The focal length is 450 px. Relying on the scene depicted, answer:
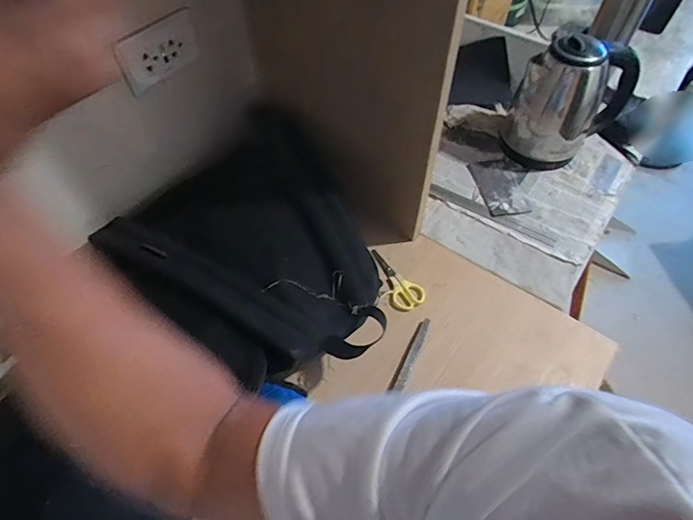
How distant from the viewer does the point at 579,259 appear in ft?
2.47

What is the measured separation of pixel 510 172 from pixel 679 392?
1345 millimetres

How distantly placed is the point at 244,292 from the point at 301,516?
1.223 feet

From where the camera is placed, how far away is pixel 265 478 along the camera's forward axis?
0.836 ft

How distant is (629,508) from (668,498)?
14 millimetres

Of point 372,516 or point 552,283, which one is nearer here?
point 372,516

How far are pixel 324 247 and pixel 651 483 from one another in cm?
51.5

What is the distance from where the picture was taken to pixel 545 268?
2.450 ft

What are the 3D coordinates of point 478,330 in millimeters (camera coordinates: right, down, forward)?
(201, 108, 686)

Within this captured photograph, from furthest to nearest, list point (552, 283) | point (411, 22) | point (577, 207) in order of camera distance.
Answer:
point (577, 207) → point (552, 283) → point (411, 22)

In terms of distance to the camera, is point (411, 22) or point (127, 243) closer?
point (411, 22)

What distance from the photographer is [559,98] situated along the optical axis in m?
0.82

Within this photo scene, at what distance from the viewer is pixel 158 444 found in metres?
0.26

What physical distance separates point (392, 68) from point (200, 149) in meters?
0.34

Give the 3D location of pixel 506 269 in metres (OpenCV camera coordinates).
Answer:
(0.262, 0.015, 0.738)

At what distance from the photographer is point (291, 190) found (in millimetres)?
658

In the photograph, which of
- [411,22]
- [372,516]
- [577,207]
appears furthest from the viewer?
[577,207]

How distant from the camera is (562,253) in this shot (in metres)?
0.76

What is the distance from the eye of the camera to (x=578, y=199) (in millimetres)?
821

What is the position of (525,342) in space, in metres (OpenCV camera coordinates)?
(0.264, 0.122, 0.664)

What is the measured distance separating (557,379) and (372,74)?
503 mm

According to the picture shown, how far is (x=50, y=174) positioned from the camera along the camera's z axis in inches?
22.36

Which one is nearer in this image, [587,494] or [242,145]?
[587,494]
